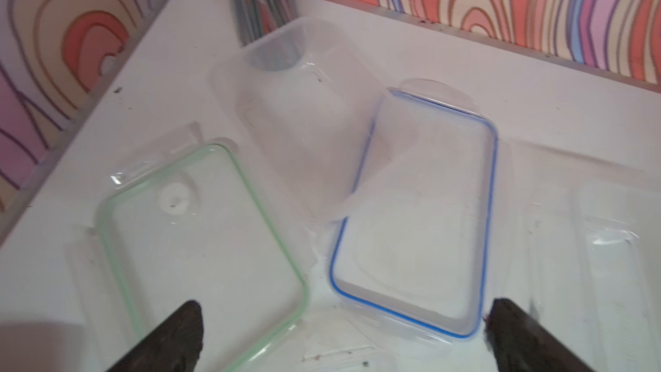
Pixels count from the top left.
Input: Tool tip moves 7 centimeters along its heading. Still short of the blue-rimmed lid @ (x=410, y=250) afterwards?
Output: Yes.
Input: I need to center on the blue-rimmed lid @ (x=410, y=250). Shift left or right? Reply in plain English.
Output: Going by the photo, right.
